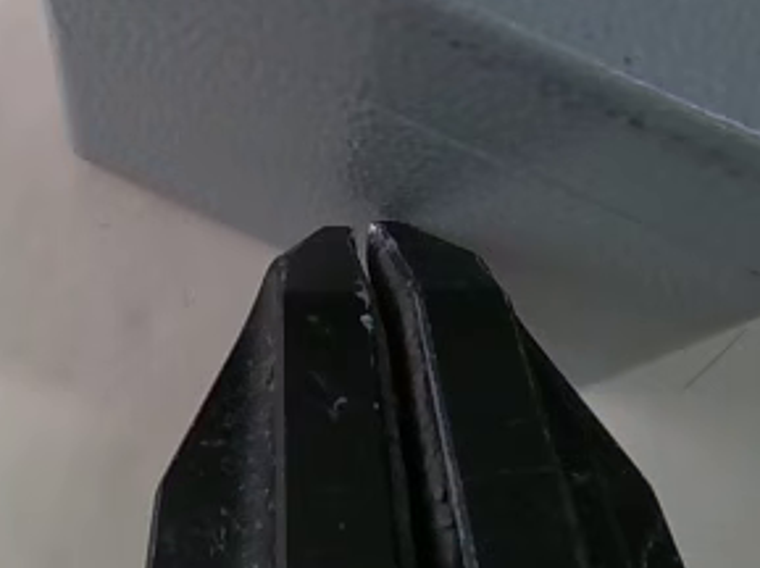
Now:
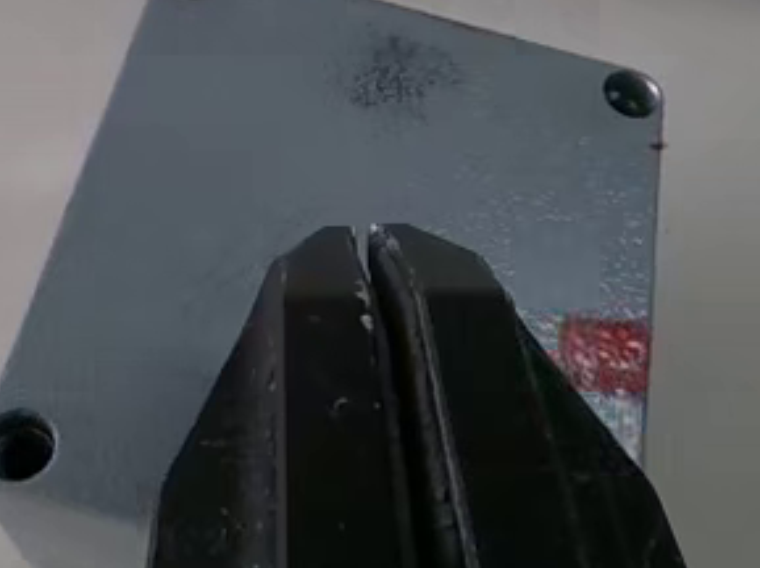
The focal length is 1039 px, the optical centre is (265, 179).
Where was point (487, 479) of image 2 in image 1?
on the gripper
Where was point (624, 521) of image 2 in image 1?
on the gripper
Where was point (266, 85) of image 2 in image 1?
out of view
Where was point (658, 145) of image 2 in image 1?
out of view
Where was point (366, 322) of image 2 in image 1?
on the gripper
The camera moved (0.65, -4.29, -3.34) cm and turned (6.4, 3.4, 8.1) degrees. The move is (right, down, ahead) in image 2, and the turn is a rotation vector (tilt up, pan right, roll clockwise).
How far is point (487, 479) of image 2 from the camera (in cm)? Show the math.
Match in image 1: it moves with the camera, so can't triangulate
Estimated depth ≈ 6.3 cm
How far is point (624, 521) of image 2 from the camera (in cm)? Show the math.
Match in image 1: it moves with the camera, so can't triangulate
Estimated depth ≈ 6.3 cm
